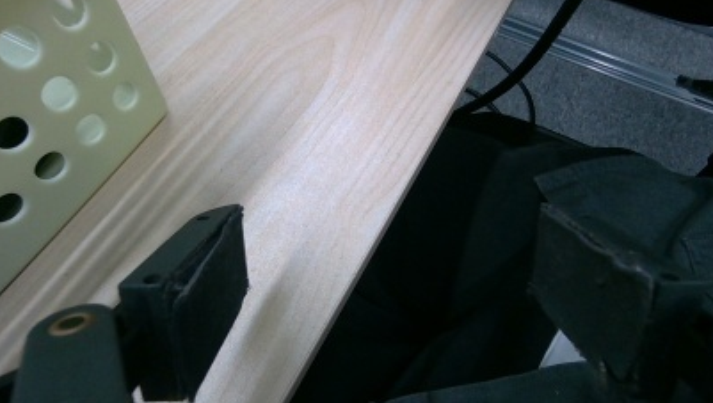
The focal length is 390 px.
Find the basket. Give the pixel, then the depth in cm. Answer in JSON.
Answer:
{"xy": [45, 118], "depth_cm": 10.1}

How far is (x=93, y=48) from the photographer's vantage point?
107mm

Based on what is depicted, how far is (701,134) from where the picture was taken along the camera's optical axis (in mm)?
923

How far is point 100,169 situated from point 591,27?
1302mm

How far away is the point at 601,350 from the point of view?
0.071 m

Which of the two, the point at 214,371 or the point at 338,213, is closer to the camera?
the point at 214,371

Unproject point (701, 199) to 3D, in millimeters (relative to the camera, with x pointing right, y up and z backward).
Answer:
(209, 1, -230)

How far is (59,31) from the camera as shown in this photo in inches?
3.71

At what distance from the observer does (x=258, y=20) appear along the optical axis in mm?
173

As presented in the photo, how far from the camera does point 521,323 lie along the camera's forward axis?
8.31 inches

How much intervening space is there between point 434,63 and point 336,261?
99 millimetres

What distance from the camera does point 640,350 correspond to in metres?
0.063

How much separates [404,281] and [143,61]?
0.639ft

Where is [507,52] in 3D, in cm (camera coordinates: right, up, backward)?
(40.1, 39.7, -101.4)

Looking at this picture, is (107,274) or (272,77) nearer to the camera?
(107,274)

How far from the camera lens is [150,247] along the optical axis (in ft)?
0.403

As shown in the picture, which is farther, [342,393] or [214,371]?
[342,393]

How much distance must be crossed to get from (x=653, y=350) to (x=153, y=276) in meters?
0.083
